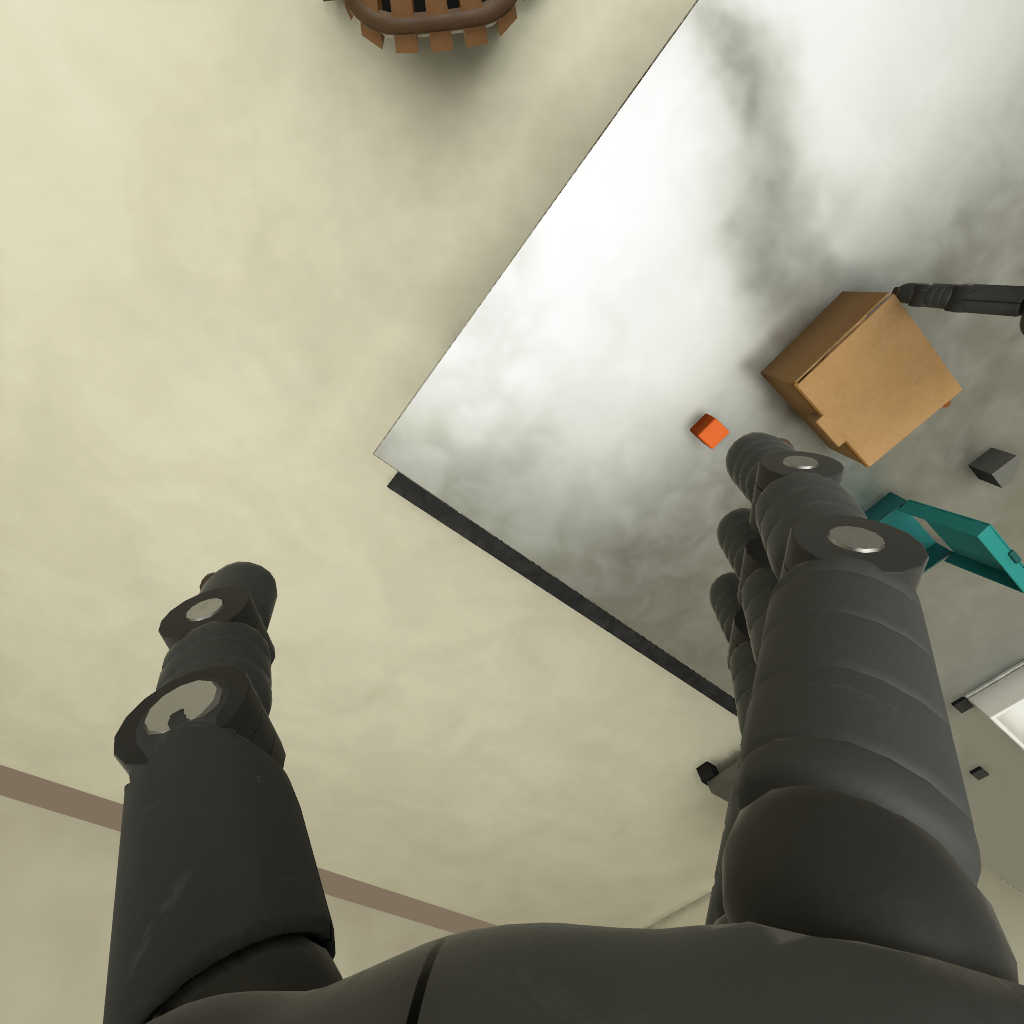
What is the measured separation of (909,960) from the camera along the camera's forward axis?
2.8cm

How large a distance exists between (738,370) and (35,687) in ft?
8.411

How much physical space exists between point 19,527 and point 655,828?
299.0 cm

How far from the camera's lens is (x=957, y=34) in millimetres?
430

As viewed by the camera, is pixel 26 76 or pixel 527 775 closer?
pixel 26 76

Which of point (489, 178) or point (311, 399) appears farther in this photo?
point (311, 399)

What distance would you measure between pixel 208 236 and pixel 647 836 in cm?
311.6

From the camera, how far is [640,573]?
0.697 m

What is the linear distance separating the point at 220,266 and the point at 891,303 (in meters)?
1.373

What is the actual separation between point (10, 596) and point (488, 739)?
5.986 ft

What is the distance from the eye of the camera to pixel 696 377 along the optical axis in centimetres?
56.5

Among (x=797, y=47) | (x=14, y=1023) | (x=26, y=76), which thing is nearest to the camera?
(x=797, y=47)

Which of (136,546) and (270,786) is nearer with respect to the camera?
(270,786)

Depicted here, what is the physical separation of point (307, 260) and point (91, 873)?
277.0 centimetres

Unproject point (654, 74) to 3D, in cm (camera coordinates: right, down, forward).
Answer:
(13.7, -42.0, 43.2)

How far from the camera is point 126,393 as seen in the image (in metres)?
1.263

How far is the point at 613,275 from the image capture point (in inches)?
20.03

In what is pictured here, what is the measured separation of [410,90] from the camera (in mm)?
1003

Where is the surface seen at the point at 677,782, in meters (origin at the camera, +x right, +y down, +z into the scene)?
(0.812, 1.327, 2.210)

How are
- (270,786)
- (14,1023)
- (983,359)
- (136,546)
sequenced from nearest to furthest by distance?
(270,786)
(983,359)
(136,546)
(14,1023)

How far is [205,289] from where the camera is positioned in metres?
1.158

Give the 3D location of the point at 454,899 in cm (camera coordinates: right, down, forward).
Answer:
(-33.4, 224.9, 261.5)

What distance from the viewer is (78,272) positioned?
1127mm
